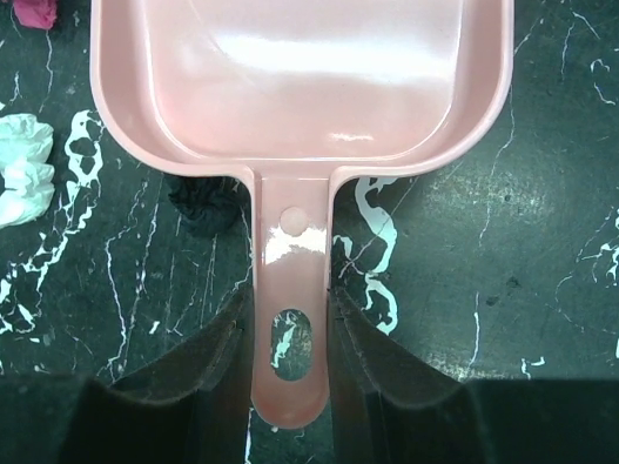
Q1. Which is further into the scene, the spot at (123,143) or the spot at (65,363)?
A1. The spot at (65,363).

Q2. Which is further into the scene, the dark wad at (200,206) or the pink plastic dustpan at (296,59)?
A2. The dark wad.

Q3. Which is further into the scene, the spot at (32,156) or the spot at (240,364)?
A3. The spot at (32,156).

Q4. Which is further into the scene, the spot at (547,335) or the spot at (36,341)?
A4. The spot at (36,341).

